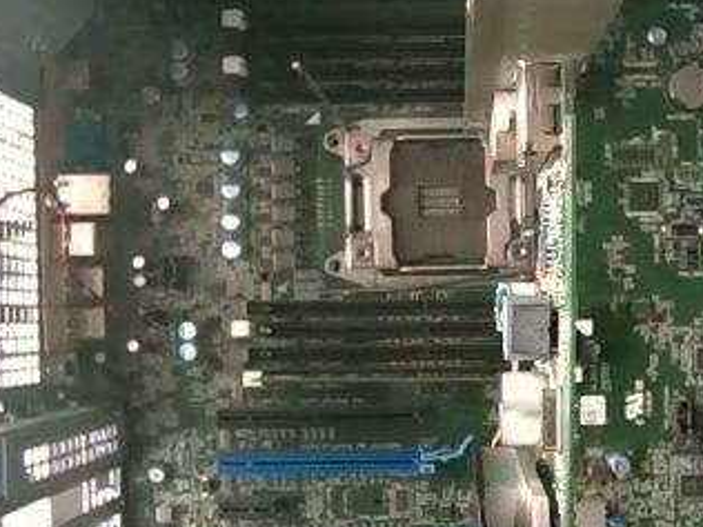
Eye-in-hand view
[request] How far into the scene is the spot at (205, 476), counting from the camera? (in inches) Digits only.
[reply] 15.8
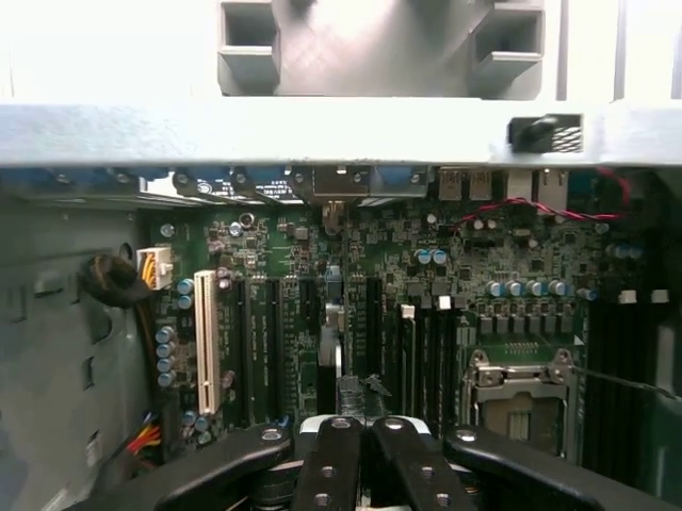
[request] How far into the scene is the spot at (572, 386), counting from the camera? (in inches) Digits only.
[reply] 10.6
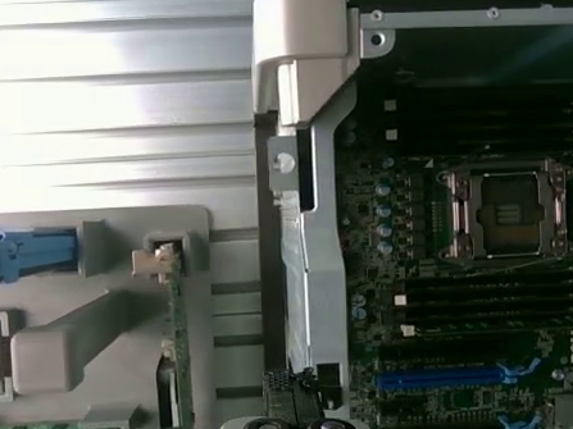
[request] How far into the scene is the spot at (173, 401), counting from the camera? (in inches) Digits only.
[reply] 11.5
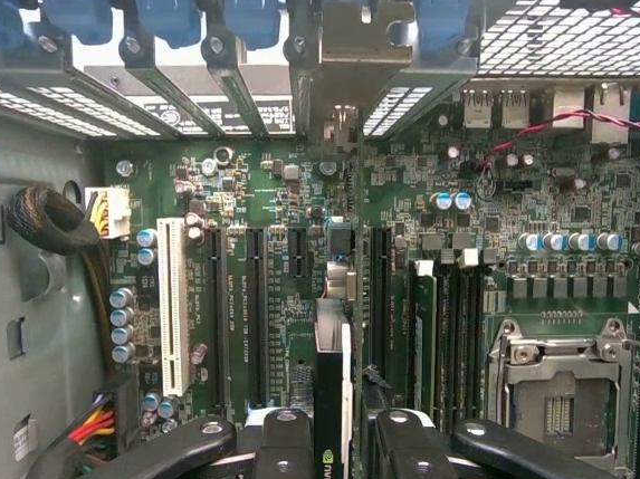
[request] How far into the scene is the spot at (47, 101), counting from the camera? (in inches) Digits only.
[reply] 5.3
